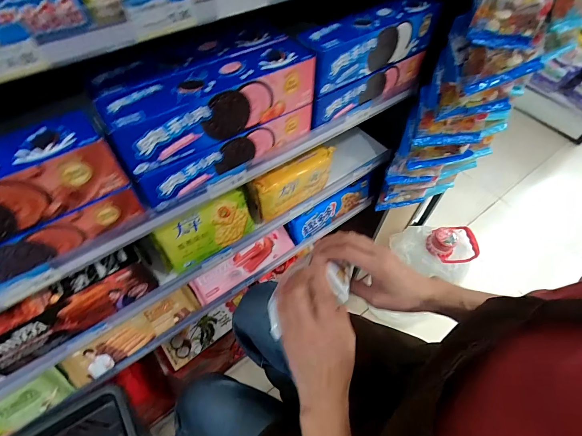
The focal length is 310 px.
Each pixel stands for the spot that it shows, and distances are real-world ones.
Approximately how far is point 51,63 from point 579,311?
0.403 m

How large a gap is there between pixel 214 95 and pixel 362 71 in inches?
7.92

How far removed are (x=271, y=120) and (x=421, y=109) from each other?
0.271 meters

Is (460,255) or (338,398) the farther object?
(460,255)

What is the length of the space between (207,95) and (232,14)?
0.070m

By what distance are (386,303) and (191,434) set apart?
1.449 ft

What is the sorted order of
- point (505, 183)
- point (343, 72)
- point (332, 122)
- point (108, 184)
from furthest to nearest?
1. point (505, 183)
2. point (332, 122)
3. point (343, 72)
4. point (108, 184)

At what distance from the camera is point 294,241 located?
647 mm

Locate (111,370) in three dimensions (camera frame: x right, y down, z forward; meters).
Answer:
(-0.293, 0.249, 0.511)

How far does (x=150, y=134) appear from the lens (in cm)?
26.8

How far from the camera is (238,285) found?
1.990ft

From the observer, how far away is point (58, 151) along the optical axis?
234mm

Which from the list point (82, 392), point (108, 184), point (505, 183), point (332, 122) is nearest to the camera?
point (108, 184)

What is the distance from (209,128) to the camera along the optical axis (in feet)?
0.994

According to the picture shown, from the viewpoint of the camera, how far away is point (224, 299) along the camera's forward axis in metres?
0.603

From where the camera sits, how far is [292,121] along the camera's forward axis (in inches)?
14.25

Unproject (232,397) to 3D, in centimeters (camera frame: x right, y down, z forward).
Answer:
(-10.1, 31.0, 53.8)

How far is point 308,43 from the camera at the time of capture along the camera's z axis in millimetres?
337

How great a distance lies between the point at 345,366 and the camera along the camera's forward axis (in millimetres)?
338

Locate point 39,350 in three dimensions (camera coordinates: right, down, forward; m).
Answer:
(-0.304, 0.159, 0.377)

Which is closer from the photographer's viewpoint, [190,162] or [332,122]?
[190,162]

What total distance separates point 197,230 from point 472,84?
0.430m

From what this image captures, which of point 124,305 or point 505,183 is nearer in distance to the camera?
point 124,305
